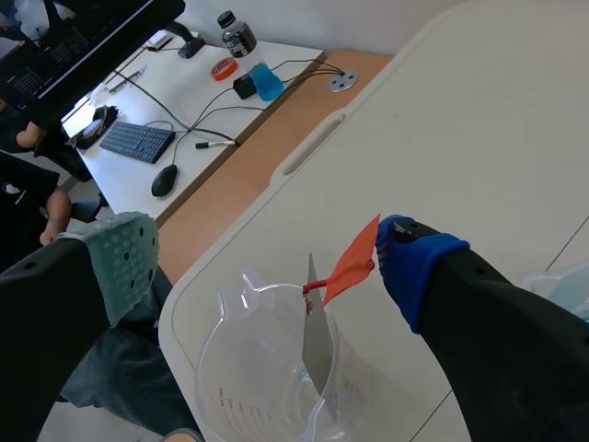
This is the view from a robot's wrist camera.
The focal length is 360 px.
How much distance separates the camera from pixel (424, 62)?
A. 29 cm B. 42 cm

B

How much distance separates the camera from pixel (462, 149)?
A. 15 cm B. 33 cm

B

How much distance separates the camera from pixel (412, 14)?
A. 70 cm B. 48 cm

A

How much distance separates the camera from pixel (181, 131)?
A. 57 cm B. 106 cm

B

How much distance separates the camera from pixel (193, 223)?
A. 81 cm B. 155 cm

A

